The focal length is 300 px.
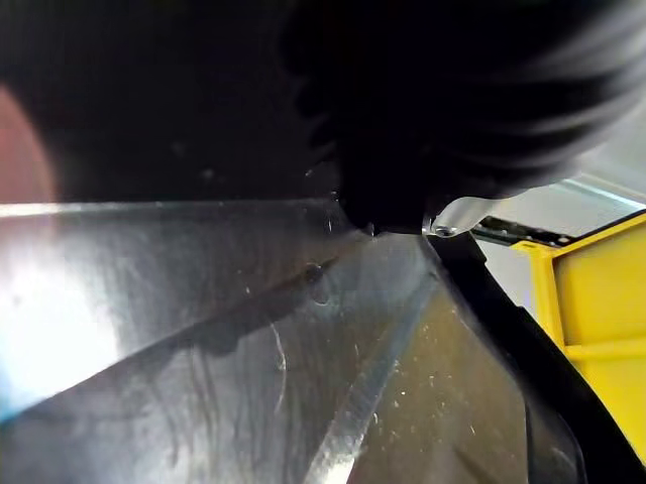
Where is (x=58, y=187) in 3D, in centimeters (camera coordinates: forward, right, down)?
(6.6, -5.8, -1.4)

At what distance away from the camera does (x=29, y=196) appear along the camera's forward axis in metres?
0.063

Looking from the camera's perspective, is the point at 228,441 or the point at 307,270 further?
the point at 307,270

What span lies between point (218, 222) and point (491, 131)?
0.238 ft

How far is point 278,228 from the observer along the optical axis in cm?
10.0

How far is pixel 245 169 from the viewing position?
87 millimetres

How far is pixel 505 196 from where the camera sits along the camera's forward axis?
0.081 metres

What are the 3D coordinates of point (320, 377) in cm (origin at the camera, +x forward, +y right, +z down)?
(9.1, -0.3, 3.7)

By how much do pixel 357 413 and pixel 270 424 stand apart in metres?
0.030

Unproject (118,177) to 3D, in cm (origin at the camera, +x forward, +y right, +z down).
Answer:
(7.2, -5.0, -1.8)

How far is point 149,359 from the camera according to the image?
0.217 ft

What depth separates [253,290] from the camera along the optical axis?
8.8cm

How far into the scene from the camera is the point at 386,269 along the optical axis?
0.128 m

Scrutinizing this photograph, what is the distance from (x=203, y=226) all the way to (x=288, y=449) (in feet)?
0.206

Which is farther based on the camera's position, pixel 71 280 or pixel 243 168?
pixel 243 168

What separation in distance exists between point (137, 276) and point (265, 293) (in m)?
0.032

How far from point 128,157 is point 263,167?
33mm

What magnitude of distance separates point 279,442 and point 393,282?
7.3cm

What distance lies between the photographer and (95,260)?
0.218 ft

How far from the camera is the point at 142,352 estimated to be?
0.066 metres
